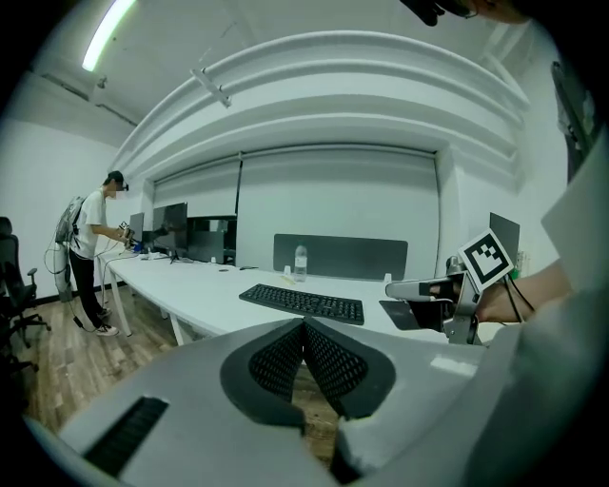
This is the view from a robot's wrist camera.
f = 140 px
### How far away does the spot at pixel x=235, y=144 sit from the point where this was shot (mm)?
1087 millimetres

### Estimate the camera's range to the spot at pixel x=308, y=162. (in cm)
112.4 centimetres

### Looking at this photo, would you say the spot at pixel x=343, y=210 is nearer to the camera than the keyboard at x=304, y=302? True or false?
False

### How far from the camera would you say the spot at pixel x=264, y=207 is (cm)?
121.5 centimetres

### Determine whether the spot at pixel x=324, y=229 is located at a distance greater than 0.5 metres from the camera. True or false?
True

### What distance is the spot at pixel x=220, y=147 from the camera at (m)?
1.118 metres

